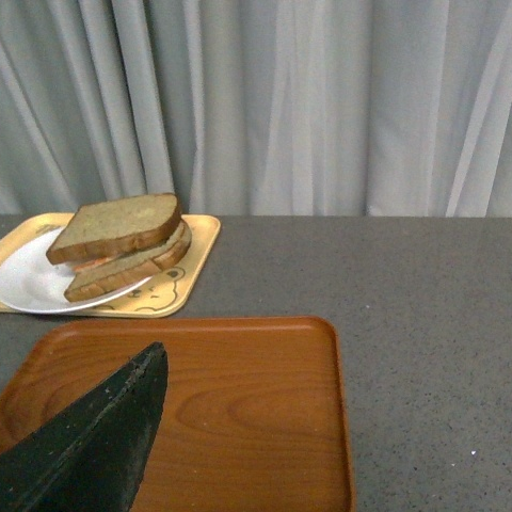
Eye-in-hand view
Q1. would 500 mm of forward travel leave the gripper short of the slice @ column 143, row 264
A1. no

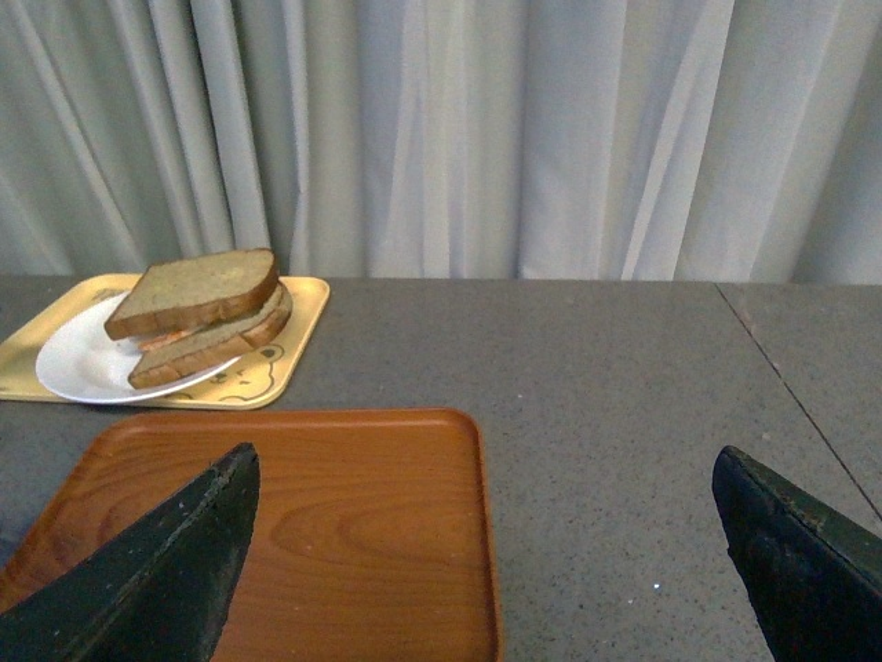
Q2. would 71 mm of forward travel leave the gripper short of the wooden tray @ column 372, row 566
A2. yes

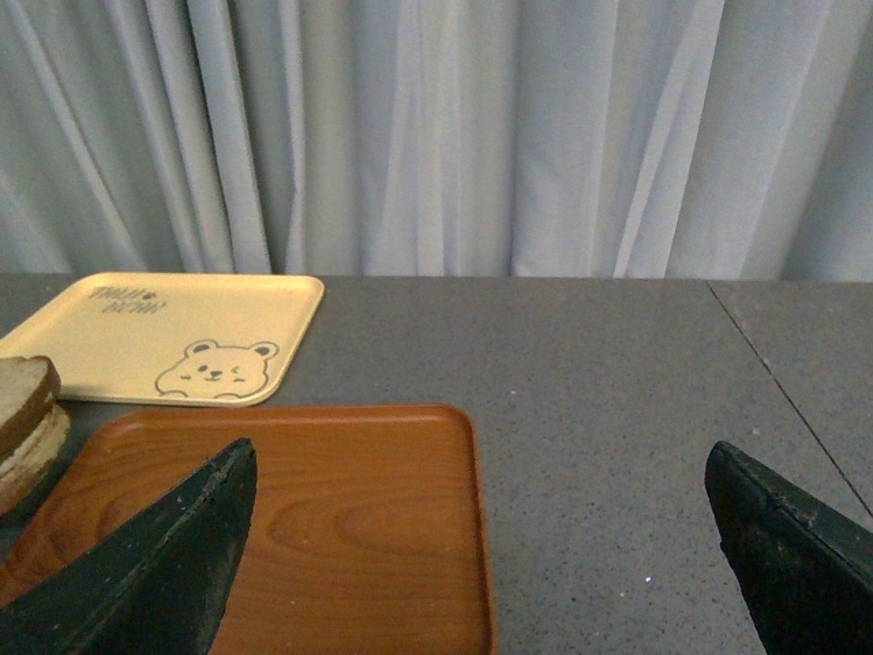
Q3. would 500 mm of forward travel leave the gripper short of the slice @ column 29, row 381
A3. no

